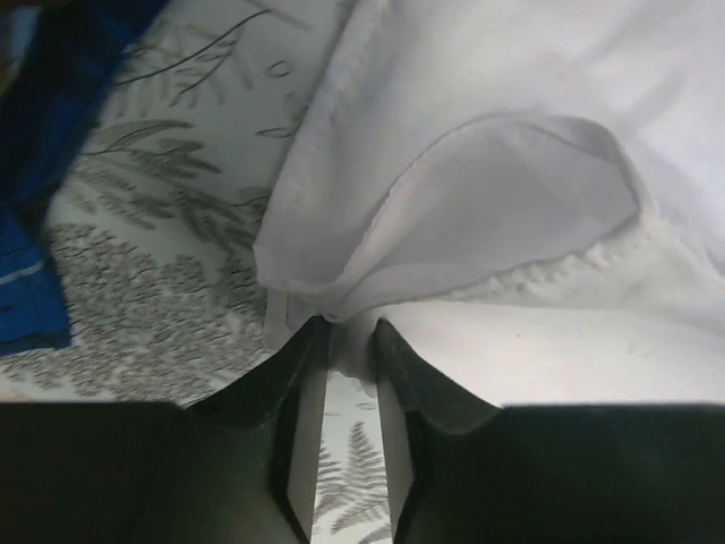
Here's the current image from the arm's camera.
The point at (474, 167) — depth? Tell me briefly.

From where the picture was taken, the point at (474, 167) is about 12.4 cm away.

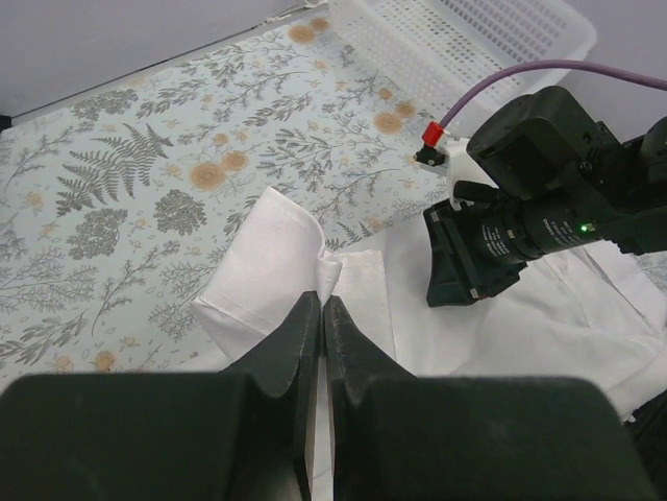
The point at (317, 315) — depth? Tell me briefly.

From where the picture was taken, the point at (317, 315) is about 12.0 cm away.

